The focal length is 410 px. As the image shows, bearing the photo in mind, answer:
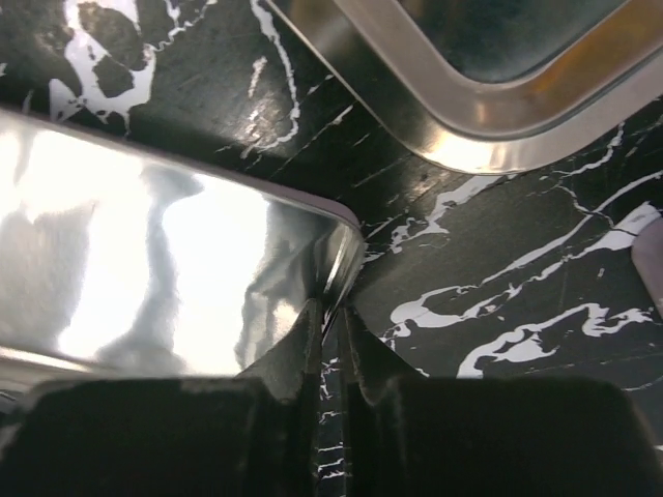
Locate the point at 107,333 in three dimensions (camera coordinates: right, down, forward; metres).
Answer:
(-0.091, 0.032, 0.161)

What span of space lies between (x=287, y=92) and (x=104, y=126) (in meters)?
0.05

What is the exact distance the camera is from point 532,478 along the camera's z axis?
29 mm

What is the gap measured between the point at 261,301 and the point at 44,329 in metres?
0.09

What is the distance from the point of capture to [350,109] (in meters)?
0.11

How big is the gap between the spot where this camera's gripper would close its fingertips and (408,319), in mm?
31

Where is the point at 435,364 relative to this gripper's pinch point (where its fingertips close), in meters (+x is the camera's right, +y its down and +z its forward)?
(0.044, 0.028, 0.021)

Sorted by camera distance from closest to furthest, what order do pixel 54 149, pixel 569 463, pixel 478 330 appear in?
pixel 569 463 → pixel 54 149 → pixel 478 330

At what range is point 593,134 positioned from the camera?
0.10 m

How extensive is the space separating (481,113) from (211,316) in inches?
4.51

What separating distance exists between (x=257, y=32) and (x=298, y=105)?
0.065 ft

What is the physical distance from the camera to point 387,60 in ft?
0.31

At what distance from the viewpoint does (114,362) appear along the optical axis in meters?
0.17

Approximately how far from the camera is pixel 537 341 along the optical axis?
160 mm

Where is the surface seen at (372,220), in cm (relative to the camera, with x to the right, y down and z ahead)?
(1.2, -1.0, 12.9)

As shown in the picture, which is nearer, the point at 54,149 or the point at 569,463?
the point at 569,463

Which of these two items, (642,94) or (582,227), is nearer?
(642,94)

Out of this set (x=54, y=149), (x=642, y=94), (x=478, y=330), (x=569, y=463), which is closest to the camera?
(x=569, y=463)

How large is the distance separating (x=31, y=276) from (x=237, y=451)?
5.65 inches

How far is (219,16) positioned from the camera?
0.10 metres

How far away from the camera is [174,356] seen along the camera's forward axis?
0.549ft

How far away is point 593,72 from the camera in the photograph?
0.314ft

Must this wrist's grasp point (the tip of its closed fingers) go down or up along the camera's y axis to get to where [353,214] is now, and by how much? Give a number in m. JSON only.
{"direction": "up", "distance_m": 0.031}

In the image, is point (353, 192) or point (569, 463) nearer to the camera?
point (569, 463)

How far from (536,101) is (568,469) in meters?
0.10

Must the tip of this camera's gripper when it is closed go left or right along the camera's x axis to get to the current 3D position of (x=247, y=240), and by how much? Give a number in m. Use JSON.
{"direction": "left", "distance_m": 0.027}

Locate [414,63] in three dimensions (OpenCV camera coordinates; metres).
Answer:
(0.019, -0.046, 0.097)
